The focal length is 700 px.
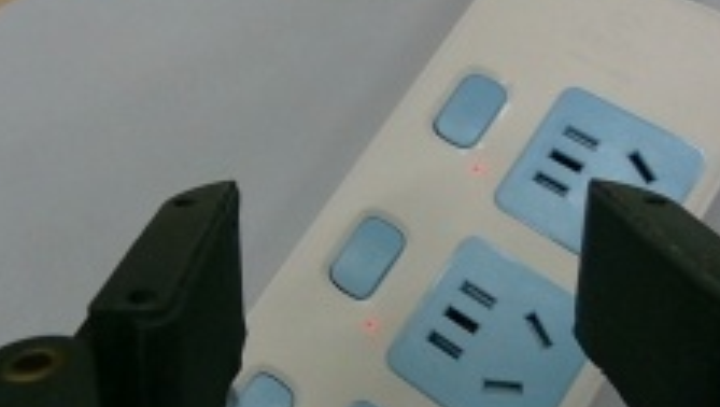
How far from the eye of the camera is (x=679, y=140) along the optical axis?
15.1cm

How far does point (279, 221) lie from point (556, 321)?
0.084 meters

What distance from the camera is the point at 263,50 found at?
0.709 feet

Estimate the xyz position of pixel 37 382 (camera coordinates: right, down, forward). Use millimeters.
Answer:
(-30, 17, 66)

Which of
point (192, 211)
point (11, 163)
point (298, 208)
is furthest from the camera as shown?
point (11, 163)

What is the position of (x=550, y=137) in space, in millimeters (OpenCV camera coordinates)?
(43, -15, 157)

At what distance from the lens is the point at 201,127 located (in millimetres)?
212

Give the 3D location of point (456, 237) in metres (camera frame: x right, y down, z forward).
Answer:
(0.021, 0.007, 0.154)

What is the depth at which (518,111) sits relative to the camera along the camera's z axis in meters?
0.161

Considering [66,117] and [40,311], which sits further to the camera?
[66,117]

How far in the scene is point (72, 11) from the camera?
237 mm

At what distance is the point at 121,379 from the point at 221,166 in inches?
5.42

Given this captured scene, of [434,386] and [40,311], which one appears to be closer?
[434,386]

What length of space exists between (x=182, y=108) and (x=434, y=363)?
11.6 cm

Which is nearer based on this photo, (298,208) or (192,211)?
(192,211)

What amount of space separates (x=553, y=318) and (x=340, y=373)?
0.046 metres

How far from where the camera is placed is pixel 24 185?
0.713 ft

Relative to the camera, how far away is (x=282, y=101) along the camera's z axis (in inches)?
8.22

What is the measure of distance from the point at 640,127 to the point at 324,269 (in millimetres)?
77

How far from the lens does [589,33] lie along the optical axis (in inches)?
6.44

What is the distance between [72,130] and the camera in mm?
221

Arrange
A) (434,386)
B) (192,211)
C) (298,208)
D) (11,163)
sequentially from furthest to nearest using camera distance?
(11,163)
(298,208)
(434,386)
(192,211)

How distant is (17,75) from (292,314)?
0.142m
